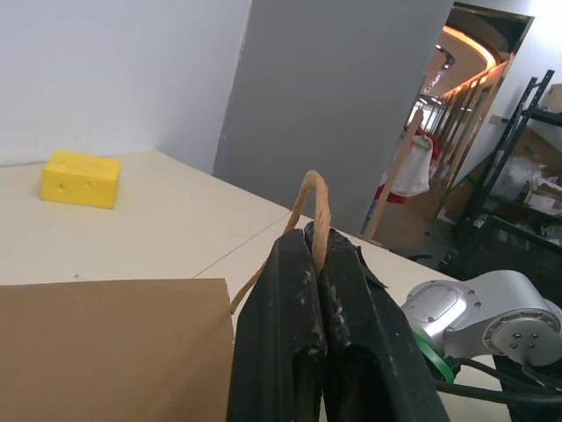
What is the distance between the camera and point (275,251) (centimeters)? Answer: 7.5
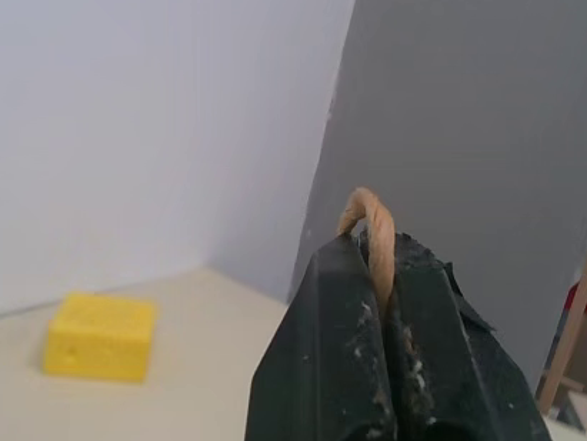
What is the distance between the camera and point (342,19) (centimeters)? Answer: 93.9
